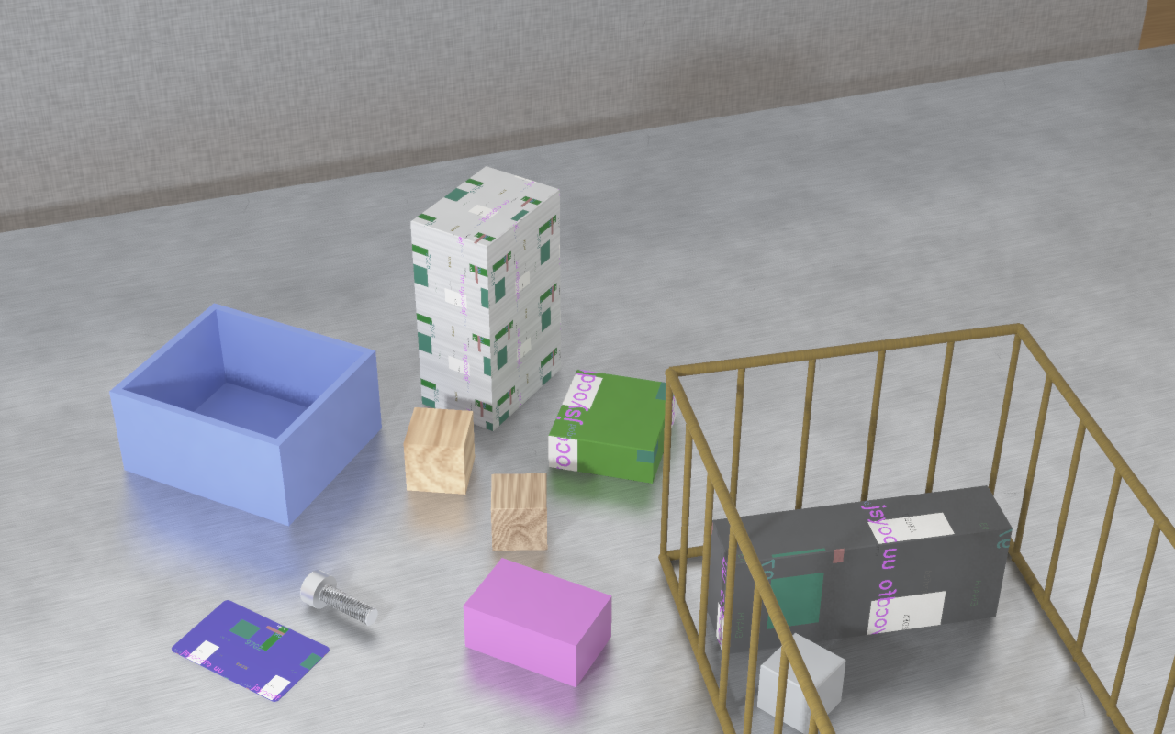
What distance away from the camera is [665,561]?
1.17 meters

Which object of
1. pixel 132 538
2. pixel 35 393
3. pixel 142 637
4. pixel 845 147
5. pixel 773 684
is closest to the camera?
pixel 773 684

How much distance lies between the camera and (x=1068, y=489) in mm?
1084

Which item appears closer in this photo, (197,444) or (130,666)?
(130,666)

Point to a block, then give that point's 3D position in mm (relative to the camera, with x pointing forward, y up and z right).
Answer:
[538,621], at (1082, -156, -30)

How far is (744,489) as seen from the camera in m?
1.24

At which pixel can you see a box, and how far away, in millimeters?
[866,566], 1087 millimeters

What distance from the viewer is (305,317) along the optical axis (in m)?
1.41

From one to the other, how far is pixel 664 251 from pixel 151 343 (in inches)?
16.86

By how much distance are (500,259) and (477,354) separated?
7.8 centimetres

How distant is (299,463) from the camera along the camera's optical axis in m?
1.20

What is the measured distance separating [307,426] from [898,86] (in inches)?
36.59

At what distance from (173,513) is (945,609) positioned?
1.718 feet

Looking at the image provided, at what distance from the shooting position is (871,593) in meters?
1.10

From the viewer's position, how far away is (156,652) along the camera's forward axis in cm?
110.8

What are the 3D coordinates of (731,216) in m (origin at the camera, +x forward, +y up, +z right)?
(1.544, 0.132, 0.125)

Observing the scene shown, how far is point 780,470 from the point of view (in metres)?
1.26

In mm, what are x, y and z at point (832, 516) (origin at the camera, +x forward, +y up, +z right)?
(1099, -93, 152)

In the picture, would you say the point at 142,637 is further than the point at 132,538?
No
